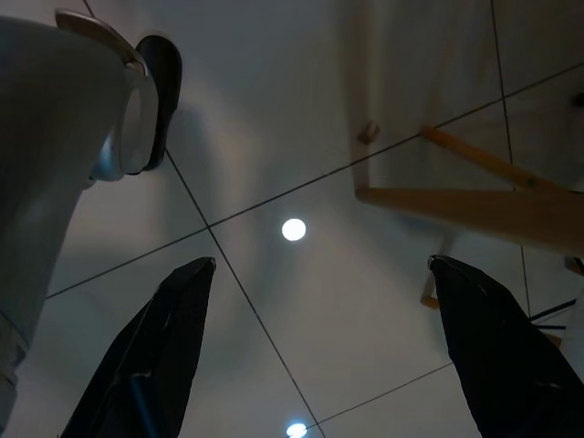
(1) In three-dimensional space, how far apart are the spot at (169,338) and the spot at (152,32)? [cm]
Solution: Just about 58.0cm.
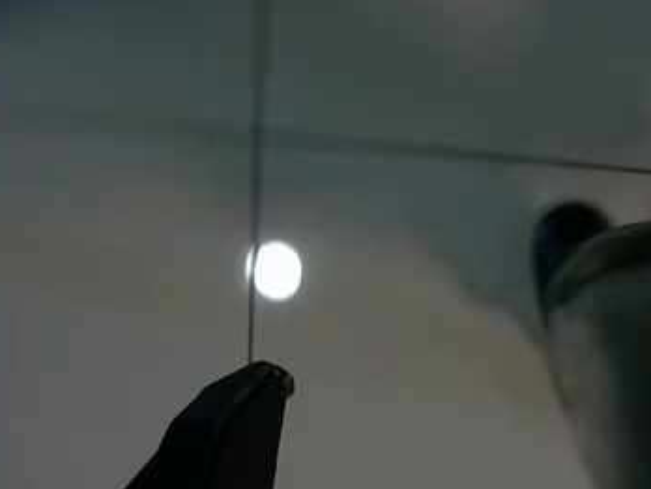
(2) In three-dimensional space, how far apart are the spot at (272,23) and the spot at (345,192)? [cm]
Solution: Just about 12.9cm.
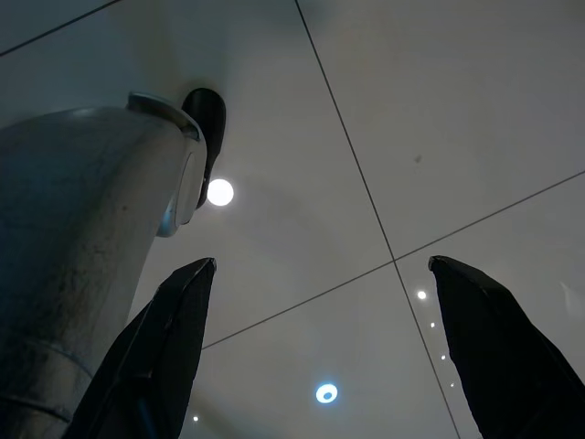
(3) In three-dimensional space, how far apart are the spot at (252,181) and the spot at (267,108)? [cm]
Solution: Just about 12.2cm.
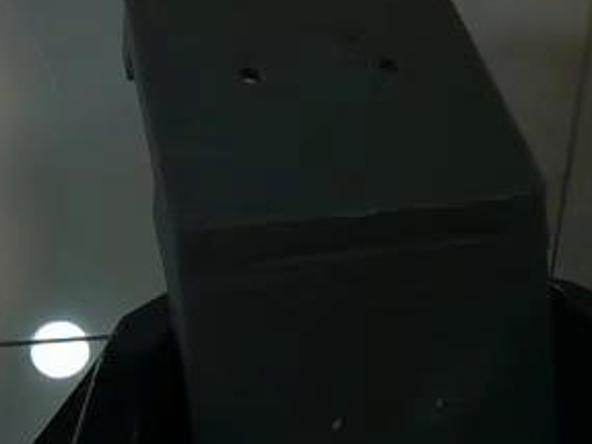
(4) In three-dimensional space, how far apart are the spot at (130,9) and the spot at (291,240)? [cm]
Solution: Just about 4.2cm.
